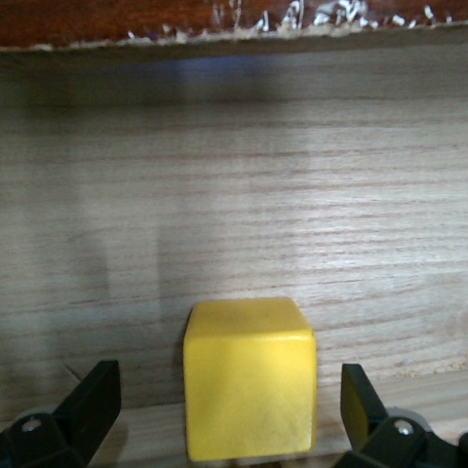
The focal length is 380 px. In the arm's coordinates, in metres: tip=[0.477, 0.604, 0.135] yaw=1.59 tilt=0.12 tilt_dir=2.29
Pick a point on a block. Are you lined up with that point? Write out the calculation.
Block: pixel (250, 375)
Spot straight below the gripper: (234, 372)
Gap right in the picture ≈ 0.005 m
Gap up in the picture ≈ 0.009 m
Picture right, in the arm's axes = (cos(yaw), sin(yaw)) = (cos(1.59), sin(1.59)) = (-0.019, 1.000)
Picture up, in the arm's axes = (-sin(yaw), cos(yaw)) = (-1.000, -0.019)
Move = gap right * picture right + gap up * picture up = 0.005 * (-0.019, 1.000) + 0.009 * (-1.000, -0.019) = (-0.009, 0.005) m
New position = tip + move = (0.477, 0.604) + (-0.009, 0.005) = (0.468, 0.609) m
Distance to move = sqrt((-0.009)^2 + 0.005^2) = 0.010 m
Lined up (within 0.02 m)? 0.010 < 0.02, so yes
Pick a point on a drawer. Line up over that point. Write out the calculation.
Drawer: pixel (237, 175)
Spot straight below the gripper: (234, 372)
Gap right in the picture ≈ 0.004 m
Gap up in the picture ≈ 0.087 m
Picture right, in the arm's axes = (cos(yaw), sin(yaw)) = (cos(1.59), sin(1.59)) = (-0.019, 1.000)
Picture up, in the arm's axes = (-sin(yaw), cos(yaw)) = (-1.000, -0.019)
Move = gap right * picture right + gap up * picture up = 0.004 * (-0.019, 1.000) + 0.087 * (-1.000, -0.019) = (-0.087, 0.002) m
New position = tip + move = (0.477, 0.604) + (-0.087, 0.002) = (0.390, 0.606) m
Distance to move = sqrt((-0.087)^2 + 0.002^2) = 0.087 m
Lined up to begin with (within 0.02 m)? 0.087 >= 0.02, so no
